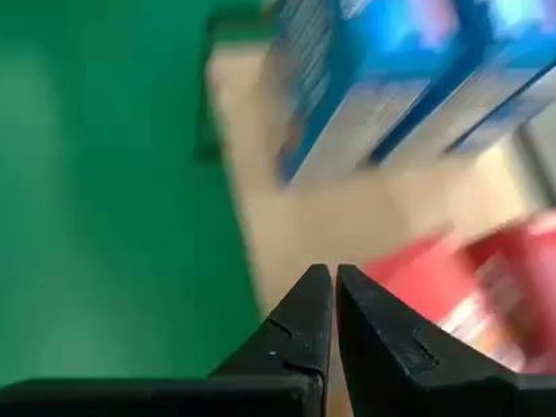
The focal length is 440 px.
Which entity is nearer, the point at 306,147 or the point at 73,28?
the point at 306,147

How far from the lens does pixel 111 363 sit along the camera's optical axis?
0.341 metres

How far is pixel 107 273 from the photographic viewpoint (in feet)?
1.187

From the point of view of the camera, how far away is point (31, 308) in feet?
1.122

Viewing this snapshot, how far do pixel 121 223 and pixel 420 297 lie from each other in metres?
0.308

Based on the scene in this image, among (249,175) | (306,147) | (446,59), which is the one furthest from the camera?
(249,175)

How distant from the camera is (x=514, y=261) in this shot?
0.142 metres

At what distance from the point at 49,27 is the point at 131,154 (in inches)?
5.94

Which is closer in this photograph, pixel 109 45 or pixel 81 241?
pixel 81 241

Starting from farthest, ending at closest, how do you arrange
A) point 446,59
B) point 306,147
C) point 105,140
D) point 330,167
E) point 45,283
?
point 105,140 → point 45,283 → point 330,167 → point 306,147 → point 446,59

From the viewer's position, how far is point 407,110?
7.48 inches

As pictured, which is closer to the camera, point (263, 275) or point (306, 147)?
point (306, 147)

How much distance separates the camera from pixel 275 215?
9.98 inches

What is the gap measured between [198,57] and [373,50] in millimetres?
334

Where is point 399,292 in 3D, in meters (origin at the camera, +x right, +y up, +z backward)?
(0.034, -0.023, -0.121)

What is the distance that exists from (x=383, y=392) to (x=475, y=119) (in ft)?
0.635

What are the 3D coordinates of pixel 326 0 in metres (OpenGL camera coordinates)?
(0.018, 0.078, -0.164)

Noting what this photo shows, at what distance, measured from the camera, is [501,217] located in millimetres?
287

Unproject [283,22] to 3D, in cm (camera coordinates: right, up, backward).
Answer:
(0.3, 8.8, -20.8)

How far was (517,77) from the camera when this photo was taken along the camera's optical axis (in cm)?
18.9

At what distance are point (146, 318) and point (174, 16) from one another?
303mm

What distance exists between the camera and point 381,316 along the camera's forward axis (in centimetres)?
7.5
